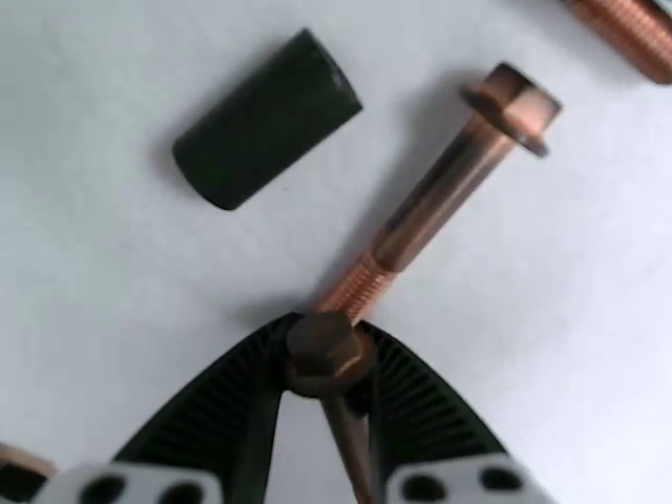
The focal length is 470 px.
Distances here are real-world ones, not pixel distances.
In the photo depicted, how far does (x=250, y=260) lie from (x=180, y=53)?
0.05 meters

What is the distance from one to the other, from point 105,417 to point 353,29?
0.12 meters

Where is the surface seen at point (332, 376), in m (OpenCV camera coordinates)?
(-0.001, 0.028, 0.105)

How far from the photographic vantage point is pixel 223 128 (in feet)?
0.28

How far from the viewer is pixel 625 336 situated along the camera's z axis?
12.0 centimetres

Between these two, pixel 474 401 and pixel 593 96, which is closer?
pixel 593 96

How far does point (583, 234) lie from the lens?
109mm

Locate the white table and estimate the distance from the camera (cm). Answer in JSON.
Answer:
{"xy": [95, 314], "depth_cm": 12.0}

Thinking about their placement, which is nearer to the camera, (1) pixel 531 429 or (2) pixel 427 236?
(2) pixel 427 236

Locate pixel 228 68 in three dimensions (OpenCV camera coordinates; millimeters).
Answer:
(-22, -36, 95)

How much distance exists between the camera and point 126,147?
4.02 inches

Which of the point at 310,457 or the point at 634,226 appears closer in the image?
the point at 634,226

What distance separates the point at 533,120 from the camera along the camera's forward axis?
0.09m

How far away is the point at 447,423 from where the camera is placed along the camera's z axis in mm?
89

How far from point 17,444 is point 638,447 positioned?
18.2cm

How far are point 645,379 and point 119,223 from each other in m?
0.14

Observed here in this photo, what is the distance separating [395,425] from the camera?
89 millimetres

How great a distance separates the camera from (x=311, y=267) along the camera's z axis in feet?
0.37
